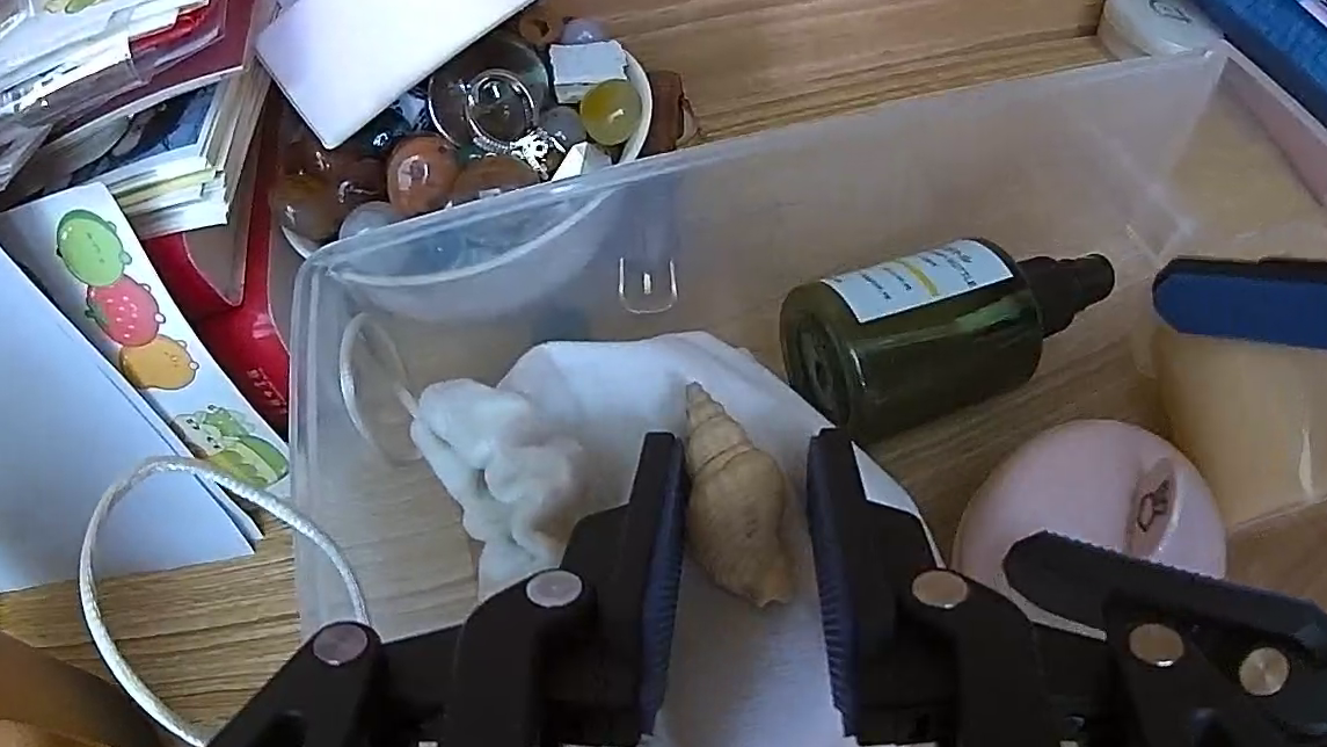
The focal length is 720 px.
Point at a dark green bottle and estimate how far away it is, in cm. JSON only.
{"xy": [920, 326], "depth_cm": 15.3}
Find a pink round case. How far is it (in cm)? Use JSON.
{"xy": [1088, 512], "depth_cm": 12.1}
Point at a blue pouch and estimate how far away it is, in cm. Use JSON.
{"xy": [1320, 59], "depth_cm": 23.2}
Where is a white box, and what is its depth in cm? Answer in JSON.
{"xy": [416, 1], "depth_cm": 13.5}
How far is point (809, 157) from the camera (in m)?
0.149
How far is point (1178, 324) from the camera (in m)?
0.139
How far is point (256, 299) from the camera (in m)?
0.136
